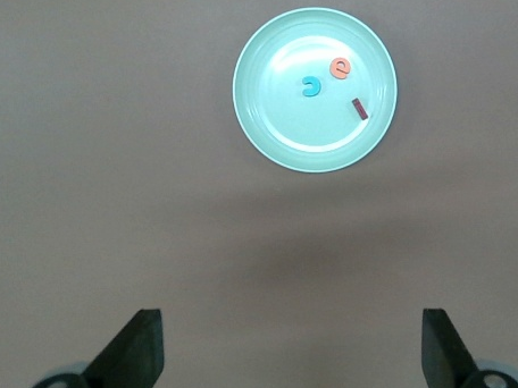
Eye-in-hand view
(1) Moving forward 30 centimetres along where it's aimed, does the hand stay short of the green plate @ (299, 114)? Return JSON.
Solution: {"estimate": true}
